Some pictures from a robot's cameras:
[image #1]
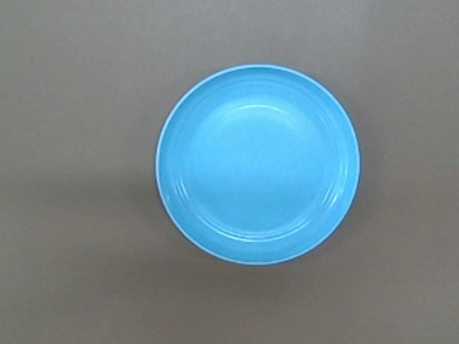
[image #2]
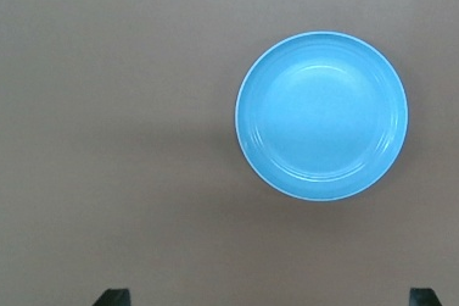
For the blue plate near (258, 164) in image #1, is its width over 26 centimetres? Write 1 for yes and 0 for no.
0
